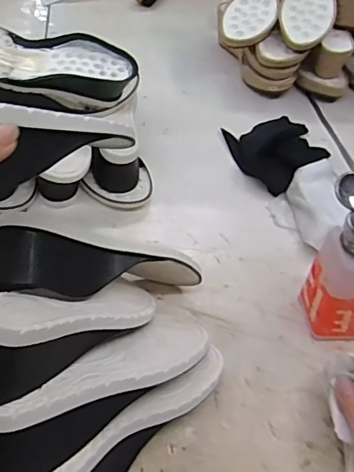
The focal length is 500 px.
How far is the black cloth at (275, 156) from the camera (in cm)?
69.3
